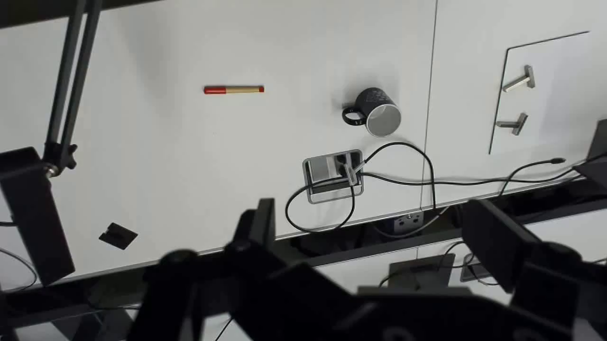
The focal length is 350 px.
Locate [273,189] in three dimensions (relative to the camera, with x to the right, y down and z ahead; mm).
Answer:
(-81, 50, 948)

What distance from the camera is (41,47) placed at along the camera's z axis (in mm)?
692

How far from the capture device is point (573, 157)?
3.307 ft

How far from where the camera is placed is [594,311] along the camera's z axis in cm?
11.5

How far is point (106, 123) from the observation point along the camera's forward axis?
0.791 metres

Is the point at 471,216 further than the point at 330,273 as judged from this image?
No

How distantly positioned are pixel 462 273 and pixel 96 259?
1.158m

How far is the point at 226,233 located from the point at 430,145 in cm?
62.1

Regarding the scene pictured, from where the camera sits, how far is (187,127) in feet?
2.688

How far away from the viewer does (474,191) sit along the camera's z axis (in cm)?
103.0

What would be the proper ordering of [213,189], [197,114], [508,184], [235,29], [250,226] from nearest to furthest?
[250,226] → [235,29] → [197,114] → [213,189] → [508,184]

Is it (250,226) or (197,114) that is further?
(197,114)

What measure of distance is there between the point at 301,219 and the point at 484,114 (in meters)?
0.565

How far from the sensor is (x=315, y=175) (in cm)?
93.7

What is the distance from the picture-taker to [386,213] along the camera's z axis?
104.4 centimetres

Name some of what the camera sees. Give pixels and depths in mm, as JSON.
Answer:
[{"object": "sharpie", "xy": [243, 89], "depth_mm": 782}, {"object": "black mug", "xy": [371, 105], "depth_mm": 768}]

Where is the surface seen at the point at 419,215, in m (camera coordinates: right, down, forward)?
(0.357, 0.138, 1.071)

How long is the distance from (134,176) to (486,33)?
2.938 feet
